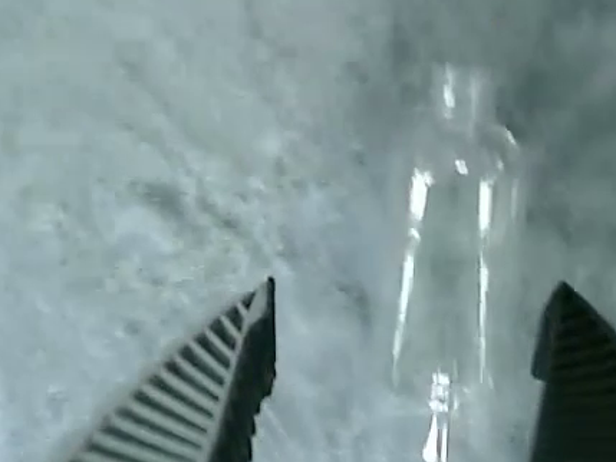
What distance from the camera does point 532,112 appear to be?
0.621 feet

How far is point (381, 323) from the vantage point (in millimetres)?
203

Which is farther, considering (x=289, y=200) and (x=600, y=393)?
(x=289, y=200)

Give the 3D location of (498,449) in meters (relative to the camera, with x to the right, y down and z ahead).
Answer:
(0.059, 0.068, 0.199)

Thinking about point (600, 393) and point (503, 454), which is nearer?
point (600, 393)

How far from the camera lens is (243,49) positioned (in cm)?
20.6

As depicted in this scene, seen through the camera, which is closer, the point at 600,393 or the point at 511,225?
the point at 600,393

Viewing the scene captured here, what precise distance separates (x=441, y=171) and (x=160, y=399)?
12.4cm

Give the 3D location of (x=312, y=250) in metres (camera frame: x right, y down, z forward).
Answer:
(0.001, 0.006, 0.205)

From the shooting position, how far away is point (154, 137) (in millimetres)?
214

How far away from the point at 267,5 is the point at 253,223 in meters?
0.069

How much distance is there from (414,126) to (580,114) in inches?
1.92

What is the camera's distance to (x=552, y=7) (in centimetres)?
18.6

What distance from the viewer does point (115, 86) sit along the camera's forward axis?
0.216m

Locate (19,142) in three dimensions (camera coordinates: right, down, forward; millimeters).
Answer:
(-97, -30, 224)

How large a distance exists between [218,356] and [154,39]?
13.8cm

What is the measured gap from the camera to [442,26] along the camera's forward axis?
193mm

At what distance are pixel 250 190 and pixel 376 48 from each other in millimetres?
59

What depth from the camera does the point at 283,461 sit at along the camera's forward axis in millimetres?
215

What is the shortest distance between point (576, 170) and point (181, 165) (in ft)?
0.403

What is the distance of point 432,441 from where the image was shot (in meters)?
0.203
